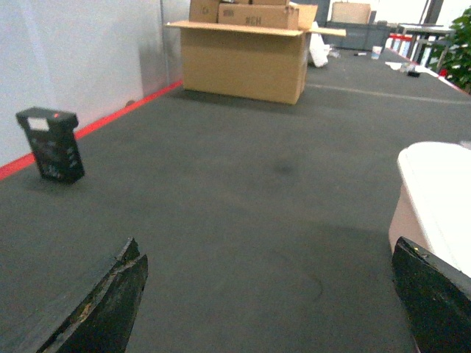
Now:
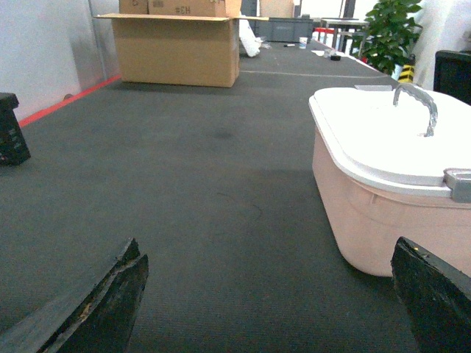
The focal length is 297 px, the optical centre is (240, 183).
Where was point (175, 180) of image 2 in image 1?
[226, 225]
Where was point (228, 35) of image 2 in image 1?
[299, 50]
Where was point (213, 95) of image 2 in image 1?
[275, 113]
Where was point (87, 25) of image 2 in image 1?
[157, 29]
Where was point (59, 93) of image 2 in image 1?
[123, 98]
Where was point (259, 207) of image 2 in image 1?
[319, 279]
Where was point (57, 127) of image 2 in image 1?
[115, 140]
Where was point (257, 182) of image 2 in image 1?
[318, 240]
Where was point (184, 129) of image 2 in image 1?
[241, 156]
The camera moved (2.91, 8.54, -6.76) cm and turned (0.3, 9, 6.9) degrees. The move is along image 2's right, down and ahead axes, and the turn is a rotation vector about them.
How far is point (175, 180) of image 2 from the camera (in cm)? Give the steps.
Same point in image 1: (226, 225)
Lens distortion: small
Corrected for the turn = (226, 225) rotated by (-0.3, -9, -6.9) degrees = (184, 232)
Disparity in y = 232 − 180 = 52 px
Pixels from centre = 232 − 183 = 49 px
Depth = (focal length × move down − pixels from centre × move ahead) ÷ disparity = (297 × 8.54 − 49 × (-6.76)) ÷ 52 = (2536.38 − (-331.24)) ÷ 52 = 2867.62 ÷ 52 = 55.1 cm
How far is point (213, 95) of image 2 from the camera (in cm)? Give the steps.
Same point in image 1: (275, 113)
Lens distortion: small
Corrected for the turn = (275, 113) rotated by (-0.3, -9, -6.9) degrees = (220, 114)
Disparity in y = 114 − 95 = 19 px
Pixels from centre = 114 − 183 = -69 px
Depth = (focal length × move down − pixels from centre × move ahead) ÷ disparity = (297 × 8.54 − (-69) × (-6.76)) ÷ 19 = (2536.38 − 466.44) ÷ 19 = 2069.94 ÷ 19 = 108.9 cm
